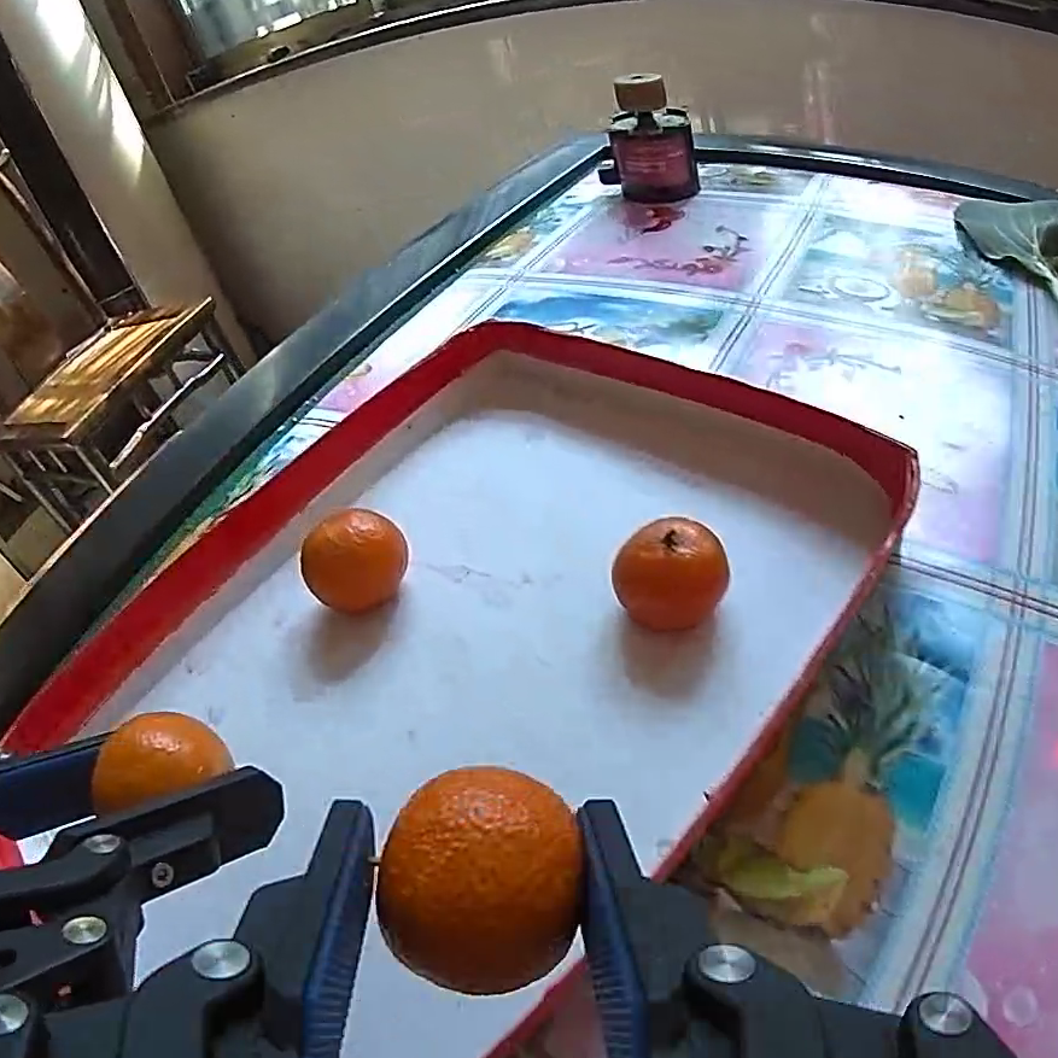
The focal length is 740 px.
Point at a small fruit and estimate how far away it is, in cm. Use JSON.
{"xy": [673, 570], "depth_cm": 19.3}
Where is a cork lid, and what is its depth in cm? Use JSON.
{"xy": [641, 91], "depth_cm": 35.4}
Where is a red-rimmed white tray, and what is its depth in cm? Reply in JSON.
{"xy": [520, 450], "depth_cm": 27.9}
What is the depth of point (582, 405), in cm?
28.4
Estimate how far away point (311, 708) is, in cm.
23.1
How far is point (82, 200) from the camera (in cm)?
125.8
